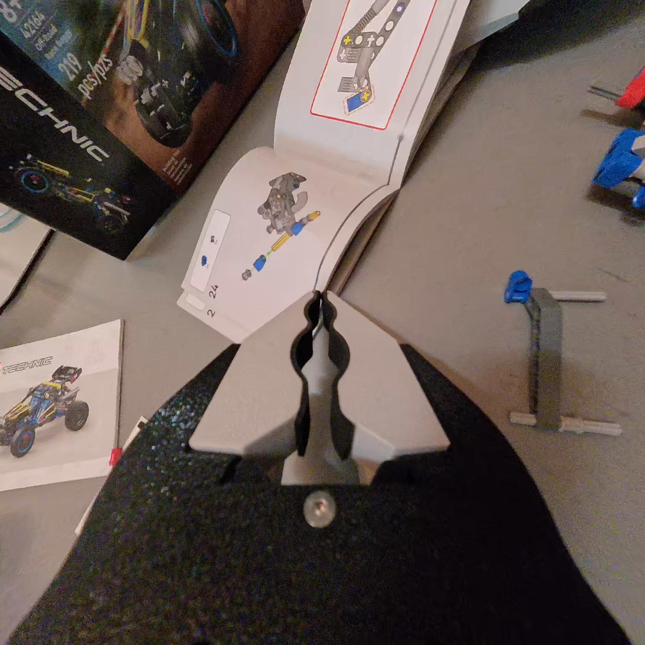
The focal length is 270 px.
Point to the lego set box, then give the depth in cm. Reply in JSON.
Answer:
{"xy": [87, 122], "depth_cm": 15.3}

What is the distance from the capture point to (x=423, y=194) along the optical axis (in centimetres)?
16.7

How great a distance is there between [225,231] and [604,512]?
0.236 meters

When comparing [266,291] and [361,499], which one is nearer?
[361,499]

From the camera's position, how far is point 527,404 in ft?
0.416

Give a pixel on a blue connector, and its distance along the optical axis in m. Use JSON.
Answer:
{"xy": [518, 286], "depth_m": 0.132}

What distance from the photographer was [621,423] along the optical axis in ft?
0.382

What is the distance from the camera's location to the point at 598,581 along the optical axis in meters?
0.106

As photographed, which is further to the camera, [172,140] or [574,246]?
[172,140]

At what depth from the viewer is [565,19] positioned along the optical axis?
171 millimetres

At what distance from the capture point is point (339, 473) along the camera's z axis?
0.140 meters

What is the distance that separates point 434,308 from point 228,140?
8.36 inches

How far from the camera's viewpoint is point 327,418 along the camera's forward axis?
14.8cm

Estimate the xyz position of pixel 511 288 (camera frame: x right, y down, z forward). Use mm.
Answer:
(92, -17, 132)

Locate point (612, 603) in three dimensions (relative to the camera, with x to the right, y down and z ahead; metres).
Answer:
(0.111, 0.108, 0.104)

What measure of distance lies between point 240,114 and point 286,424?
0.261m

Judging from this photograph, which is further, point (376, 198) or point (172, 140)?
point (172, 140)

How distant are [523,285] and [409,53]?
0.143m

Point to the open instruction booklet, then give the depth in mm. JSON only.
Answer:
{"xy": [279, 226], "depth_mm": 165}

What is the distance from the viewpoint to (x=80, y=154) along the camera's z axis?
0.519 ft
